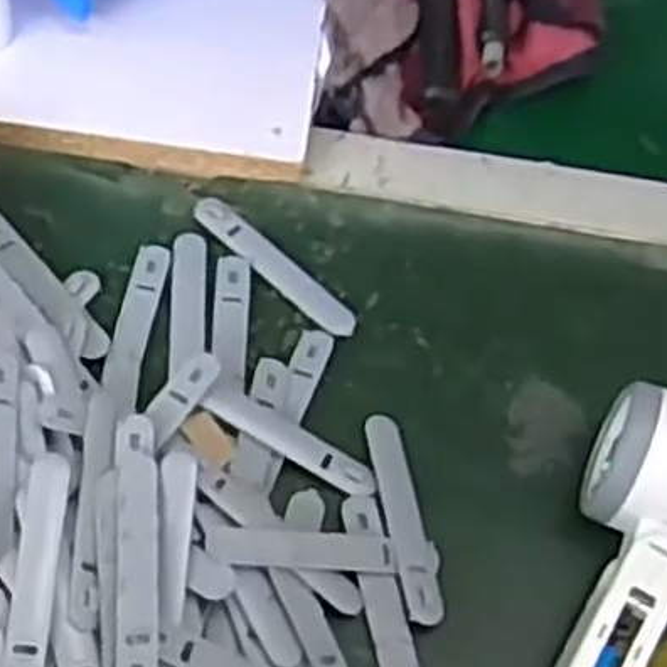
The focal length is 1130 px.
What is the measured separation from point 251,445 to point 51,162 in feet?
0.587

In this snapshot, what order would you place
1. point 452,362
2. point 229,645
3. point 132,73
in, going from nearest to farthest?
1. point 229,645
2. point 452,362
3. point 132,73

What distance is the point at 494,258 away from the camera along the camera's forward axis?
1.777 feet

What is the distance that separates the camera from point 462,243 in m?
0.544

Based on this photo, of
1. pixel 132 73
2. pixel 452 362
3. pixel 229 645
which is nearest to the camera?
pixel 229 645

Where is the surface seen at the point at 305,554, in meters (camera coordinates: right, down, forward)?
(-0.011, 0.086, 0.436)

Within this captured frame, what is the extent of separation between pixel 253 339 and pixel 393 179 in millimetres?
119

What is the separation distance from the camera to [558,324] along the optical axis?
1.724 feet

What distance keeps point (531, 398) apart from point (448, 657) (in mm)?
127

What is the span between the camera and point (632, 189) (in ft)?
1.862

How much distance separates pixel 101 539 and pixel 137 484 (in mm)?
26

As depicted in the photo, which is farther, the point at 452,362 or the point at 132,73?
the point at 132,73

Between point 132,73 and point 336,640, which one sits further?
point 132,73

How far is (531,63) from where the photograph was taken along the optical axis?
2.000ft

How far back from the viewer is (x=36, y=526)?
1.354 feet

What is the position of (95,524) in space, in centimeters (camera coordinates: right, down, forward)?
(-8.9, 7.1, 41.4)

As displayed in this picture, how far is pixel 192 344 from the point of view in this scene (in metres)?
0.494

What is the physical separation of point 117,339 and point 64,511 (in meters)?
0.100

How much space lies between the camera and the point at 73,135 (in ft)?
1.782

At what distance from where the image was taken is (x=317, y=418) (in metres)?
0.480

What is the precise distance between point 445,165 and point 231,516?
22.6 centimetres

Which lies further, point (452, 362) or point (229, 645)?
point (452, 362)

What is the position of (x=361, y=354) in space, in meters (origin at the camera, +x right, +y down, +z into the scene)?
(0.012, 0.010, 0.503)
